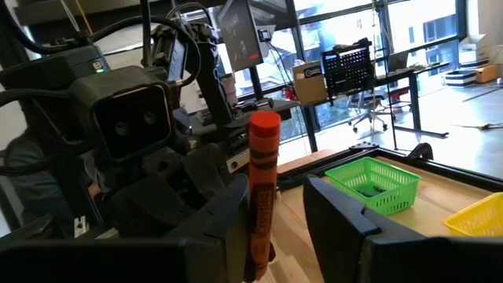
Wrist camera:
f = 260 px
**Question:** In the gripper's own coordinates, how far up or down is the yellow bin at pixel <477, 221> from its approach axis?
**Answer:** Roughly 16.3cm down.

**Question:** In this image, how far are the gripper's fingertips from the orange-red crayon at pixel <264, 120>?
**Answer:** Around 4.3cm to the orange-red crayon at pixel <264, 120>.

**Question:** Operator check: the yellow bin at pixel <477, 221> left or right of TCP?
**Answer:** Should be right.

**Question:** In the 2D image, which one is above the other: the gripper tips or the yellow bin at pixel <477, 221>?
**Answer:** In the 2D image, the gripper tips are above the yellow bin at pixel <477, 221>.

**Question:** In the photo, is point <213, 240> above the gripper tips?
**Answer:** No.

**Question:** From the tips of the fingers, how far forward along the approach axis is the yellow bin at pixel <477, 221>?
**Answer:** Approximately 18.4cm.

